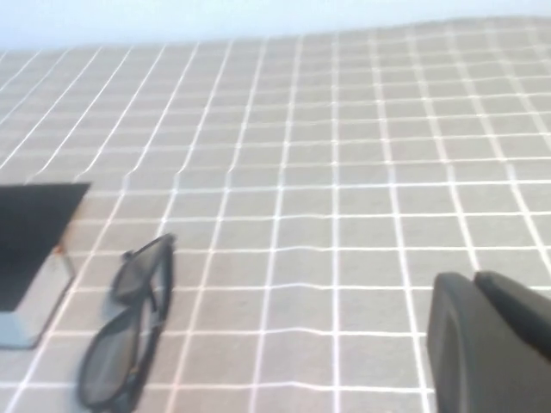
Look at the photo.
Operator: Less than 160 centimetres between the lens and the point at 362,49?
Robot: Yes.
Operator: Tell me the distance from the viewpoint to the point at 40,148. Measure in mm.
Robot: 552 millimetres.
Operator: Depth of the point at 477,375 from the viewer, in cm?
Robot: 7.5 centimetres.
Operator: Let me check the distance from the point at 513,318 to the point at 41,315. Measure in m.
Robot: 0.330 metres.
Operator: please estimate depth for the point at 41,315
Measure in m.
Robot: 0.354 metres.
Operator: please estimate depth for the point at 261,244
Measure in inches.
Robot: 16.0 inches.
